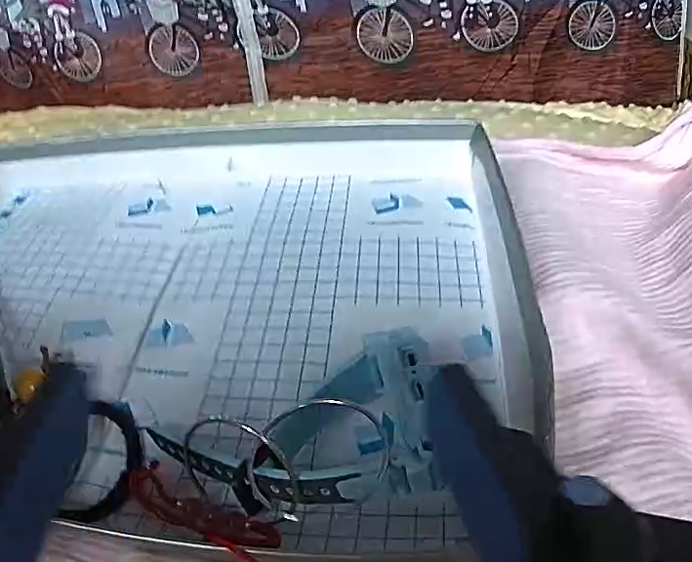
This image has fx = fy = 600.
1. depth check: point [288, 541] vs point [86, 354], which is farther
Farther: point [86, 354]
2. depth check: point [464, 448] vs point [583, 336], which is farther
Farther: point [583, 336]
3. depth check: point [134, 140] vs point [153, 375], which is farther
Farther: point [134, 140]
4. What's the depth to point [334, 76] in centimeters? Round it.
Point [334, 76] sits about 96 centimetres away.
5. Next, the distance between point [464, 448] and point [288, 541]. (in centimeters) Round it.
roughly 11 centimetres
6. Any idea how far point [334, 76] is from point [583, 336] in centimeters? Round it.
They're about 82 centimetres apart.
